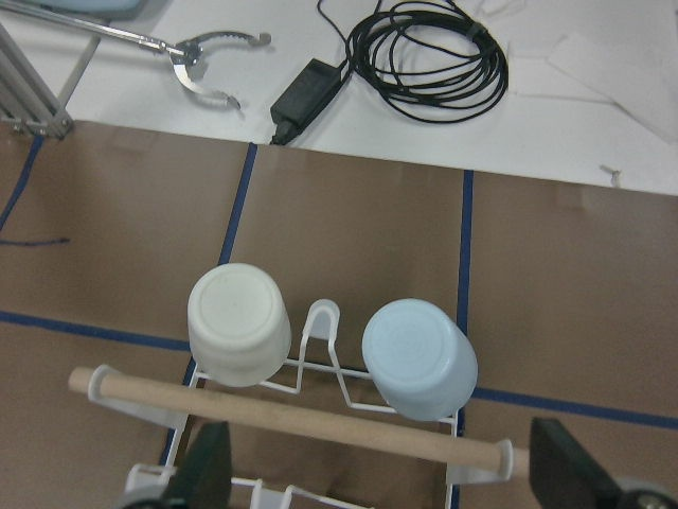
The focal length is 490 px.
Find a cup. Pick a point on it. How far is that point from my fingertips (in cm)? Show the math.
Where the fingertips would meet: at (377, 432), depth: about 16.0 cm
Cup: at (420, 360), depth: about 29.2 cm
Ahead = object depth - fingertip depth = 29.2 - 16.0 = 13.2 cm
Right of the fingertips: about 3.5 cm
Down from the fingertips: about 0.5 cm
Straight-line distance = sqrt(ahead^2 + right^2 + down^2) = sqrt(13.2^2 + 3.5^2 + 0.5^2) = 13.7 cm
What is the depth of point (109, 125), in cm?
55.9
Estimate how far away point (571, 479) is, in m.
0.12
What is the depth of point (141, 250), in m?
0.49
